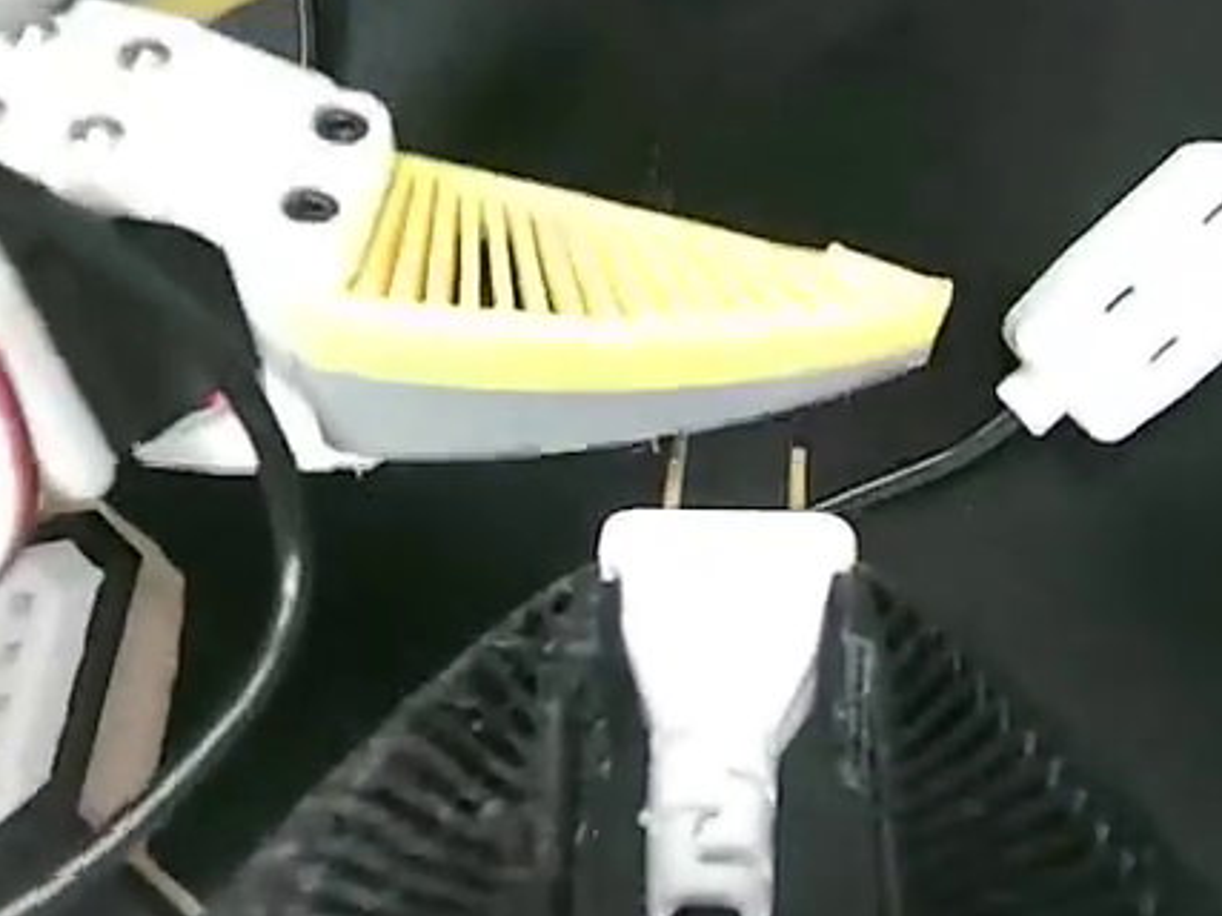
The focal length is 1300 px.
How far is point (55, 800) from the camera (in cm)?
26.4
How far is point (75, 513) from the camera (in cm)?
25.0
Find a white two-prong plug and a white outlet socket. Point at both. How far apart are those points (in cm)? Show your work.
White two-prong plug: at (722, 593), depth ≈ 13.2 cm
White outlet socket: at (1169, 287), depth ≈ 22.3 cm
Difference across the image ≈ 8.3 cm
Depth difference = 22.3 − 13.2 = 9.1 cm
Distance = √(difference across the image² + depth difference²) = √(8.3² + 9.1²) = 12.3 cm
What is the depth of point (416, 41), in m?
0.231
